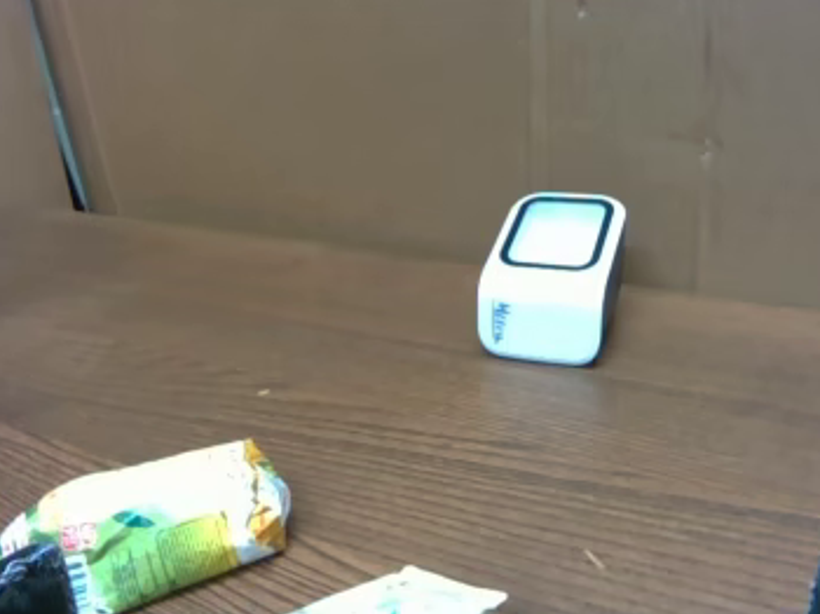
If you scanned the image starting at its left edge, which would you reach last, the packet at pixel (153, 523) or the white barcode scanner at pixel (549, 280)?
The white barcode scanner

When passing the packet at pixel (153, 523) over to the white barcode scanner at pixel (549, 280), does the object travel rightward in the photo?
Yes

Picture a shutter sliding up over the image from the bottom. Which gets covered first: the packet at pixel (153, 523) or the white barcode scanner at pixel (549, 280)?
The packet

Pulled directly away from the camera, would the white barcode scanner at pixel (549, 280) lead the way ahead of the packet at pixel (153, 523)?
Yes

